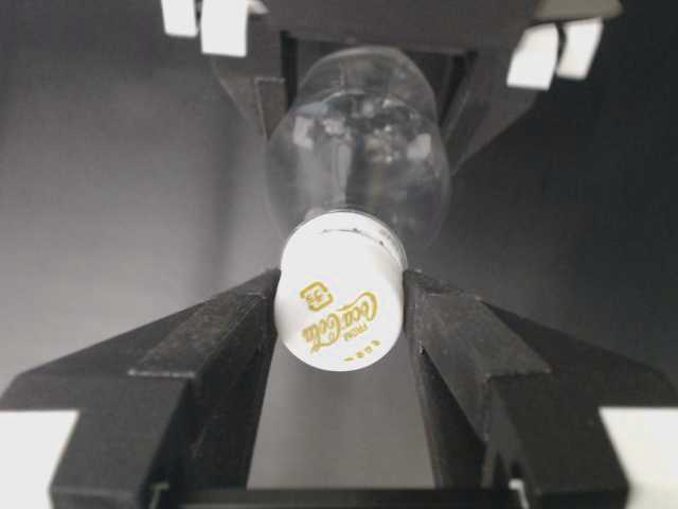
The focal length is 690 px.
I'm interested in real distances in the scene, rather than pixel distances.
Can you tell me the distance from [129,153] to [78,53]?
0.178 feet

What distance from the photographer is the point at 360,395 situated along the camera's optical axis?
1.361 feet

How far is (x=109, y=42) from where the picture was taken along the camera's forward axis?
33.9 centimetres

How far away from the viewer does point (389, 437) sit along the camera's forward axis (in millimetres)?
426

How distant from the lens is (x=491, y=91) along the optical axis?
25.2 centimetres

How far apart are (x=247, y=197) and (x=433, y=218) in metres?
0.16

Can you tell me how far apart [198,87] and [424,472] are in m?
0.27

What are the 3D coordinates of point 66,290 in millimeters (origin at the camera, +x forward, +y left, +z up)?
(401, 157, -15)

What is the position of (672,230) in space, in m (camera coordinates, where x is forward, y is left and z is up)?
(0.354, -0.173, 0.018)

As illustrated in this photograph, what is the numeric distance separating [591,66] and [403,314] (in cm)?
21.0

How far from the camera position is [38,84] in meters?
0.35

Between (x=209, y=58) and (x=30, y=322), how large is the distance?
0.647ft

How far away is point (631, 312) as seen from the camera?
0.38 meters

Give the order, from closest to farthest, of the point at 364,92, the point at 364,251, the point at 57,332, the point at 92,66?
the point at 364,251, the point at 364,92, the point at 92,66, the point at 57,332

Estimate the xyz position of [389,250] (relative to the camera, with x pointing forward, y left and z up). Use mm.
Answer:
(178, -14, 4)

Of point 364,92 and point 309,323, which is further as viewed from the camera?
point 364,92

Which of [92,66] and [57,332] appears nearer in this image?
[92,66]

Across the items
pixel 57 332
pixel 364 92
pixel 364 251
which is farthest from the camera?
pixel 57 332

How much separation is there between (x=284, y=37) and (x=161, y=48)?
11.5 cm

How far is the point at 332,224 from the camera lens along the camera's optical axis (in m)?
0.18

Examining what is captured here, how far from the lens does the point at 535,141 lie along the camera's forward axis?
341 mm

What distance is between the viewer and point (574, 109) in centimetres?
33.3

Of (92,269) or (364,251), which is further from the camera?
(92,269)
